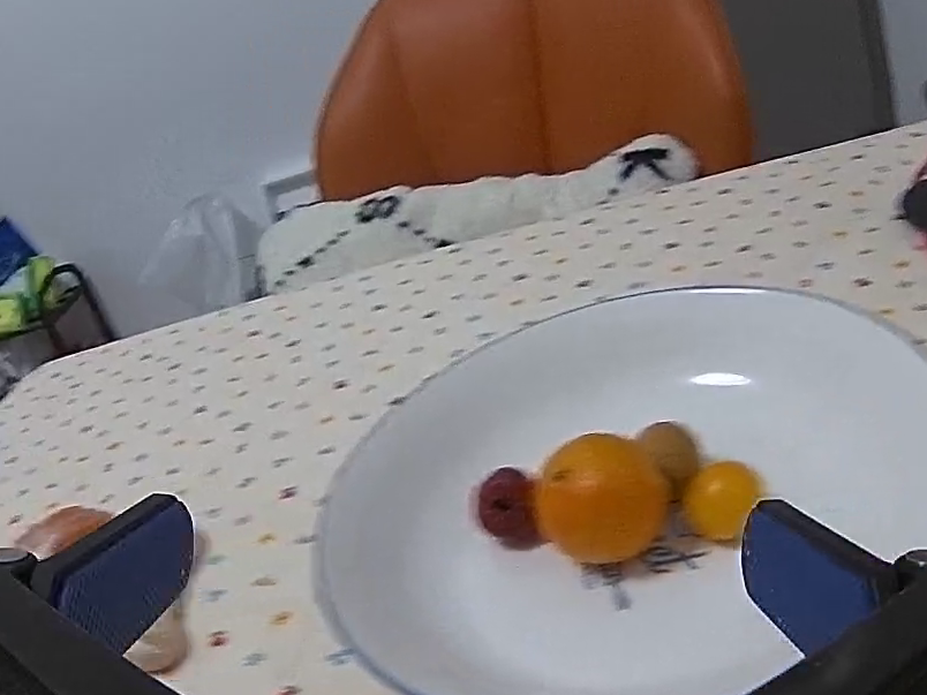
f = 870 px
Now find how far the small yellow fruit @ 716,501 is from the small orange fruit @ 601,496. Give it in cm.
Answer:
4 cm
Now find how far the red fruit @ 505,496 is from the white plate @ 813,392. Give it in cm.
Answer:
12 cm
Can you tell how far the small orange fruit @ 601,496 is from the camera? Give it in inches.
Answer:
10 in
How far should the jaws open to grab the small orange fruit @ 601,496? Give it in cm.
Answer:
4 cm
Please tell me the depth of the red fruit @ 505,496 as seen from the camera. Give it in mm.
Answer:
286 mm
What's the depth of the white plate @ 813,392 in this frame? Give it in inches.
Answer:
11 in
